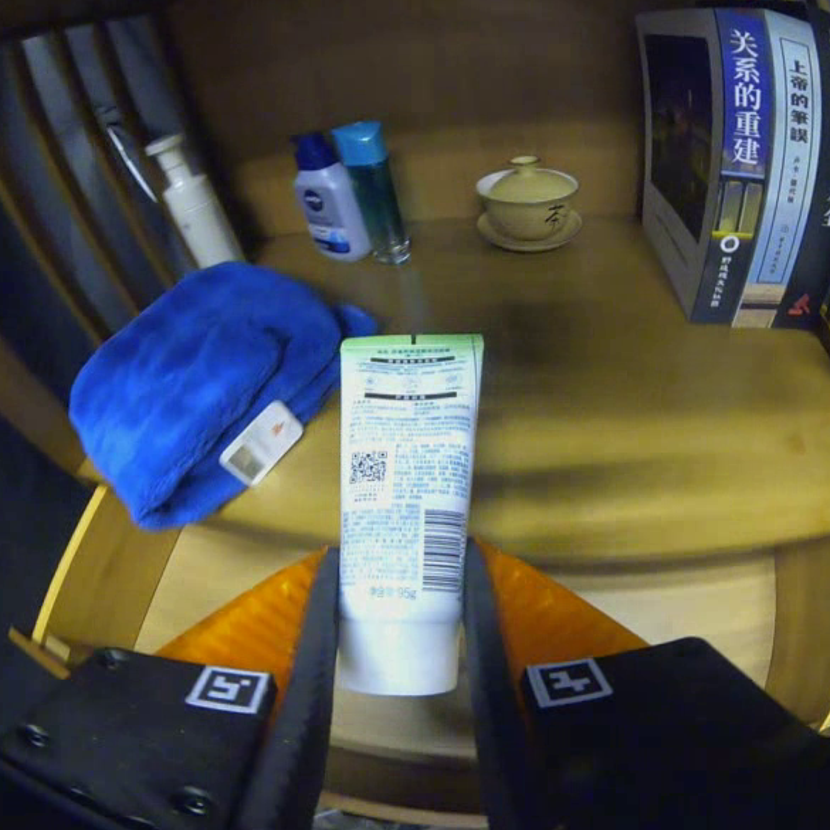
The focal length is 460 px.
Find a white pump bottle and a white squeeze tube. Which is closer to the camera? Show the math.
White pump bottle: pixel (193, 206), depth ≈ 36.1 cm
White squeeze tube: pixel (406, 466), depth ≈ 12.1 cm
Depths: 12.1 < 36.1
Answer: white squeeze tube
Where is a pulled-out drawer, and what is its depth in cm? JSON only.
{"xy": [688, 613], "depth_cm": 24.0}
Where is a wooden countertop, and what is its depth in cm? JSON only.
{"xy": [644, 407], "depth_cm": 23.9}
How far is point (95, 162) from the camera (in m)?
0.282
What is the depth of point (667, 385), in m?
0.246
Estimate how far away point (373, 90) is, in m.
0.348
